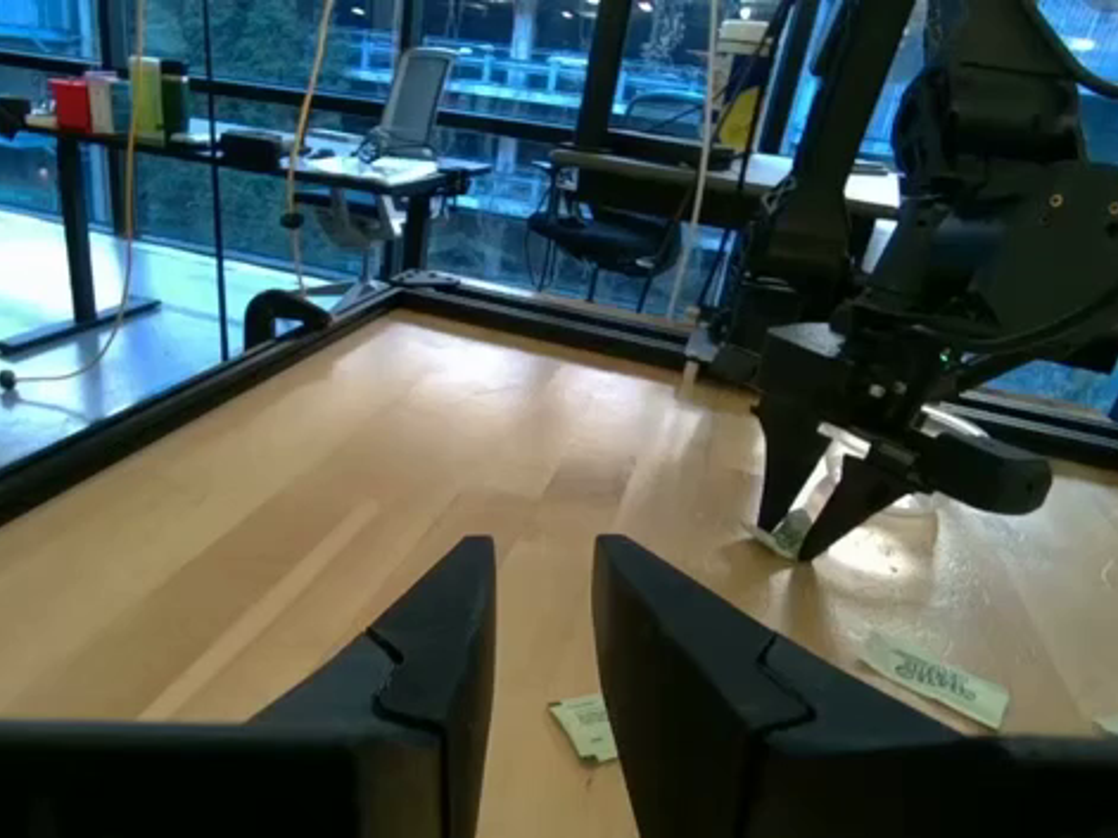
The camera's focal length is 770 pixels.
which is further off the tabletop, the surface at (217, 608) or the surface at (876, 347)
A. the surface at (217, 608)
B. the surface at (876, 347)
B
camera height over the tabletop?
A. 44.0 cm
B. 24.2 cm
B
